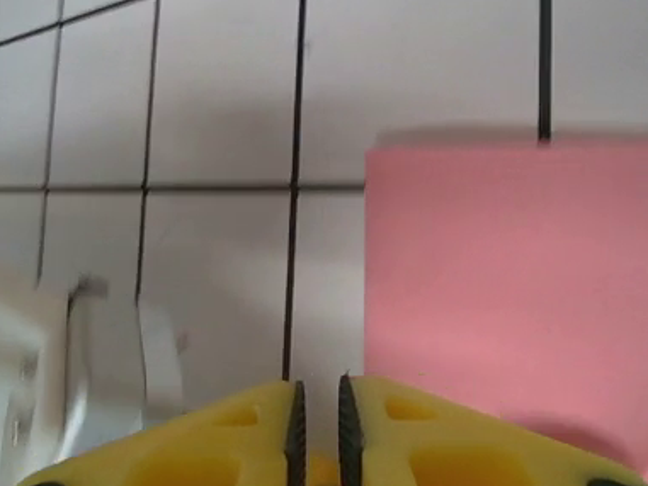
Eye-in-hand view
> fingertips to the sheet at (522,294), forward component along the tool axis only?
9.2 cm
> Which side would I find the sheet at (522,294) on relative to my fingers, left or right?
right
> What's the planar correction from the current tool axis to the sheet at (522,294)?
6.1 cm right, 5.0 cm down
